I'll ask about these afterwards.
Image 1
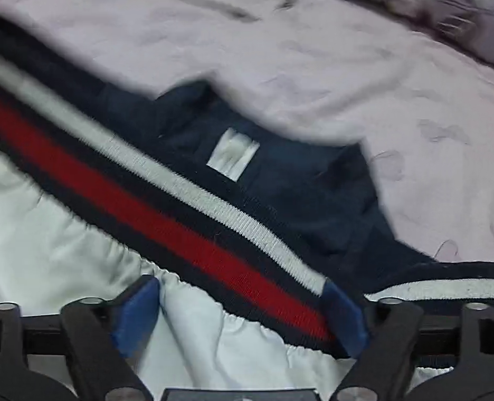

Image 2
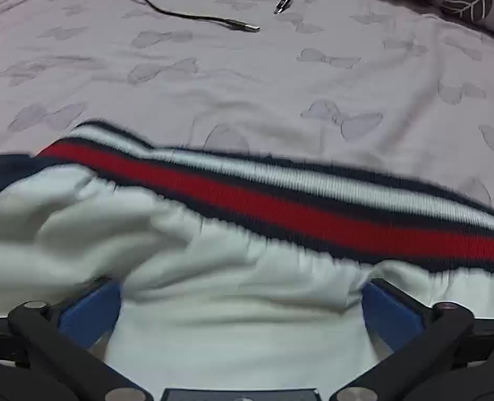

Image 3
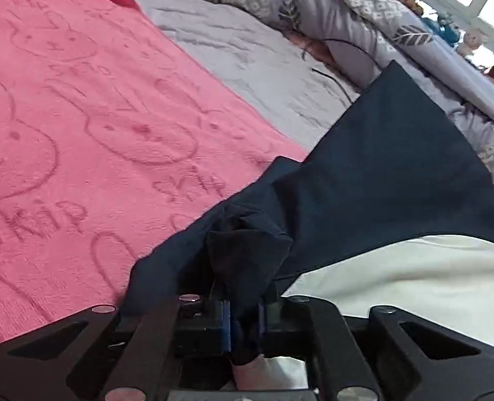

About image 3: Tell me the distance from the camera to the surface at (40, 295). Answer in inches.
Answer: 4.9 inches
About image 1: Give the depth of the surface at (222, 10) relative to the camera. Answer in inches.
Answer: 17.2 inches
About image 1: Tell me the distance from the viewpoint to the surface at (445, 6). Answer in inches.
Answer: 18.4 inches
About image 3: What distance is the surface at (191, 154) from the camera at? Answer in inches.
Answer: 9.8 inches
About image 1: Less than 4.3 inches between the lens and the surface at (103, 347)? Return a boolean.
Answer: True
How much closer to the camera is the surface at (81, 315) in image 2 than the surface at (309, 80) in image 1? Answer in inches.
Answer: 9.6 inches
